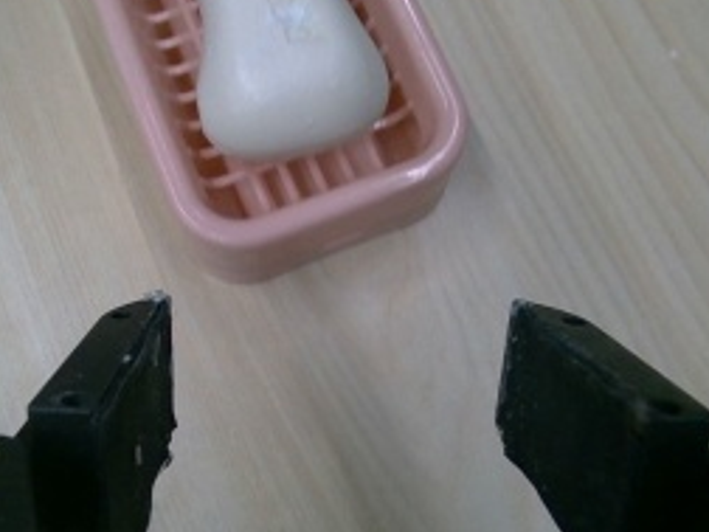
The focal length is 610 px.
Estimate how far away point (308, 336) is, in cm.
18.4
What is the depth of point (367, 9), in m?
0.18
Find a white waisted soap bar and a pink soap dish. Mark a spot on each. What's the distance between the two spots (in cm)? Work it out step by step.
White waisted soap bar: at (294, 91), depth ≈ 15.0 cm
Pink soap dish: at (271, 215), depth ≈ 15.9 cm
Difference in the image plane ≈ 3.0 cm
Depth difference = 15.9 − 15.0 = 0.9 cm
Distance = √(difference in the image plane² + depth difference²) = √(3.0² + 0.9²) = 3.1 cm
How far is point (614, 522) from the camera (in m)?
0.07
